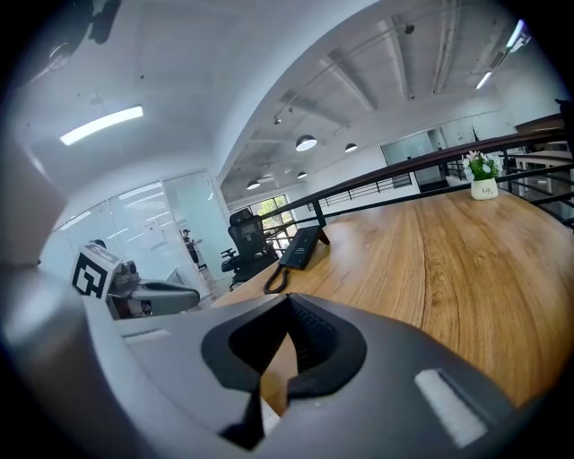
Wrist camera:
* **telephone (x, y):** [300, 247]
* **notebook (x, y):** not in view
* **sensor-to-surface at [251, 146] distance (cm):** 414
